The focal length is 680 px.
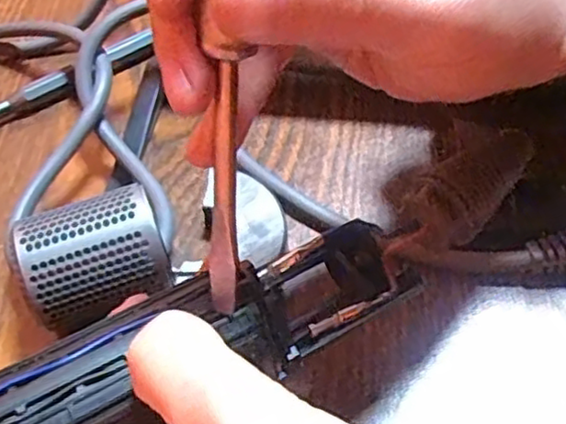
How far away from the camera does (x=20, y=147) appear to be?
290 mm

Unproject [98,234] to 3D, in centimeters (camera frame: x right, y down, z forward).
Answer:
(-5.7, 0.7, 21.2)

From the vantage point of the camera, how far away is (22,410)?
142mm

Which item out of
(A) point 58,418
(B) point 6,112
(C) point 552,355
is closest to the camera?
(A) point 58,418

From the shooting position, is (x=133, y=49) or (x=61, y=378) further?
(x=133, y=49)

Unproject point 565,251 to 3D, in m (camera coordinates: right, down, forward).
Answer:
(0.093, 0.013, 0.227)

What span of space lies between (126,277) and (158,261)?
0.037 ft

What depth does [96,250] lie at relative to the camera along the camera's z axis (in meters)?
0.211

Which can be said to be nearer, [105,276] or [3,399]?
[3,399]

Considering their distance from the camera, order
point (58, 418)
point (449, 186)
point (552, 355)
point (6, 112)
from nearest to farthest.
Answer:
1. point (58, 418)
2. point (449, 186)
3. point (552, 355)
4. point (6, 112)

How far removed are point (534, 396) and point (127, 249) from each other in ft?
0.438

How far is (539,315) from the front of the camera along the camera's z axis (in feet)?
0.741

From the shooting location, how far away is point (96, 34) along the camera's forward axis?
275 mm

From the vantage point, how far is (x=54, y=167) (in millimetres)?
255

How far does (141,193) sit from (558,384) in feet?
0.483

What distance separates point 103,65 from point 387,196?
0.414ft

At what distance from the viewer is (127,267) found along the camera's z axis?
8.44 inches

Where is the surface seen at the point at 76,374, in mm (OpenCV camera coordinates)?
(-45, 36, 148)

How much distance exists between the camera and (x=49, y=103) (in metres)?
0.305

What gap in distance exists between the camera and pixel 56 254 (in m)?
0.208

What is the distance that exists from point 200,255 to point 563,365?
0.128 meters

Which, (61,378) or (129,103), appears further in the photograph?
(129,103)

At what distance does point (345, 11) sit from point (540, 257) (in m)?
0.135
